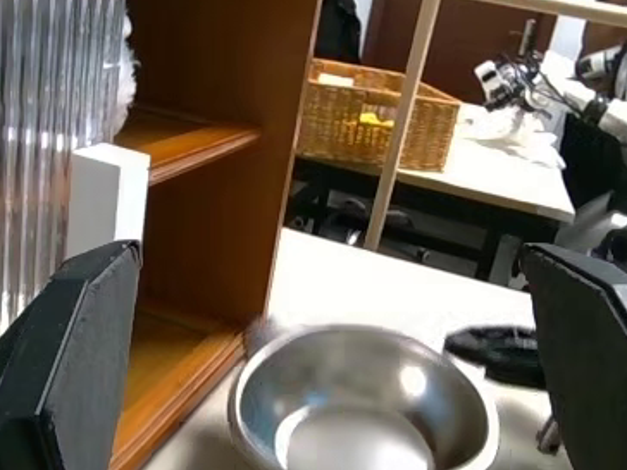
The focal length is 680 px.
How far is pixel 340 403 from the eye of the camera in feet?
1.471

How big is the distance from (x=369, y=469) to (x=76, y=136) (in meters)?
0.261

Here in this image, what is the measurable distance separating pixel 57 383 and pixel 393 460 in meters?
0.364

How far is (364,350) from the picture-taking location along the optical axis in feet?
1.495

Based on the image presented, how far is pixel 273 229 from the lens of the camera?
18.66 inches

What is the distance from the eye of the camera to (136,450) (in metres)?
0.363

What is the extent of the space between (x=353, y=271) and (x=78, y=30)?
563mm

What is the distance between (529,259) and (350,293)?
59.3 centimetres

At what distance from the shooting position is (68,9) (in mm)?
217

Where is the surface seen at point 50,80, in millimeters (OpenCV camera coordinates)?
(-86, -51, 219)

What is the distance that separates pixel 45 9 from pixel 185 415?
27.9 cm

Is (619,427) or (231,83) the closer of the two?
(619,427)

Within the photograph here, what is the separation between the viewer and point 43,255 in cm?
23.9

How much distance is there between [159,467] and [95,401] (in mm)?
316

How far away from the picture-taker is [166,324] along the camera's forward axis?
0.503 metres

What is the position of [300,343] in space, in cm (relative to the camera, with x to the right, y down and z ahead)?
(-0.9, 7.1, 44.3)

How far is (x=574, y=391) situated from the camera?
95 millimetres

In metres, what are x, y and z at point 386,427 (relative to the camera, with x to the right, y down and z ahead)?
(0.046, 0.123, 0.435)

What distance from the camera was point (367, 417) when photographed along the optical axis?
442 millimetres

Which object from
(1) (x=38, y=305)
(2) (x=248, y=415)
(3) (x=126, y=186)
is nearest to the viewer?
(1) (x=38, y=305)

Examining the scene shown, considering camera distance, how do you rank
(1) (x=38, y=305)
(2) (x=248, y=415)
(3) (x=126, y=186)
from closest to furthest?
(1) (x=38, y=305) → (3) (x=126, y=186) → (2) (x=248, y=415)

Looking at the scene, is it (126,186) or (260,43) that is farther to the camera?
(260,43)

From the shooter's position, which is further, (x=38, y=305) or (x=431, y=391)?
(x=431, y=391)
